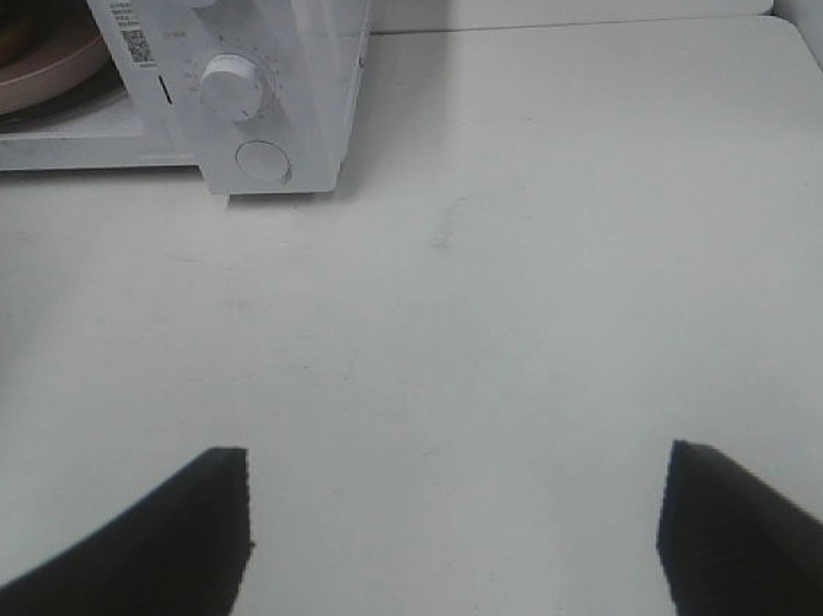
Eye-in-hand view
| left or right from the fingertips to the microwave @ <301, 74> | left |
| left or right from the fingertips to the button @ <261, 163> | left |
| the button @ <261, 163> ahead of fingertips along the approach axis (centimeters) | 41 |
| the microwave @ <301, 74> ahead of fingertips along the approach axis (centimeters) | 37 |
